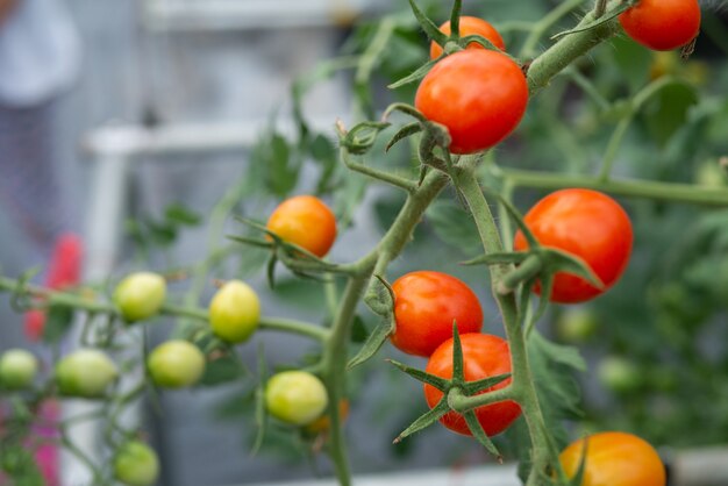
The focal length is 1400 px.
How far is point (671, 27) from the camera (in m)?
0.341
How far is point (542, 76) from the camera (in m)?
0.348
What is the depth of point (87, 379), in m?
0.515
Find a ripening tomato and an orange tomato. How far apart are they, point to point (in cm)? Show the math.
Ripening tomato: pixel (582, 238), depth ≈ 34.3 cm
Orange tomato: pixel (305, 223), depth ≈ 42.2 cm
Gap across the image ≈ 7.1 cm
Depth gap = 42.2 - 34.3 = 7.9 cm
Distance = √(gap across the image² + depth gap²) = √(7.1² + 7.9²) = 10.6 cm
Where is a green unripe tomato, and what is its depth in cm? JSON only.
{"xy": [235, 312], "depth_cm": 46.8}
